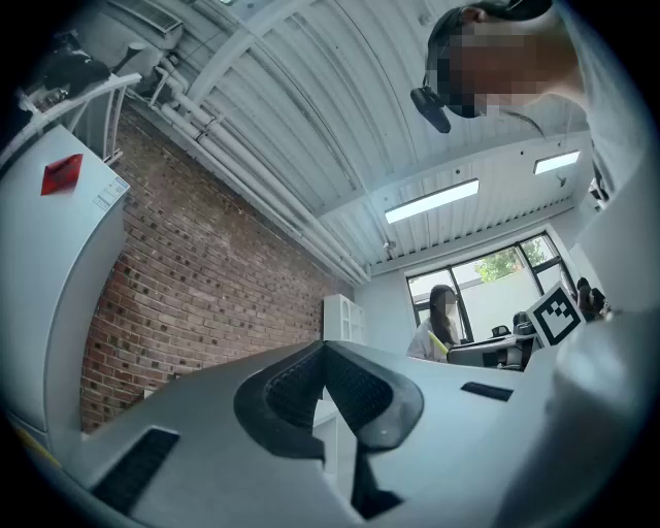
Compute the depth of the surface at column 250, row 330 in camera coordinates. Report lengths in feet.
3.8ft
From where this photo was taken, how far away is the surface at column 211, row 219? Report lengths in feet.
3.6ft
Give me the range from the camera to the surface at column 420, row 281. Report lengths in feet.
10.3ft
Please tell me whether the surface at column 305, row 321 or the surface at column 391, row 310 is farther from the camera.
The surface at column 391, row 310
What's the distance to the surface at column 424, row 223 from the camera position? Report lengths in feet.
7.5ft
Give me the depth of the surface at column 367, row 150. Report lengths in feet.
4.6ft
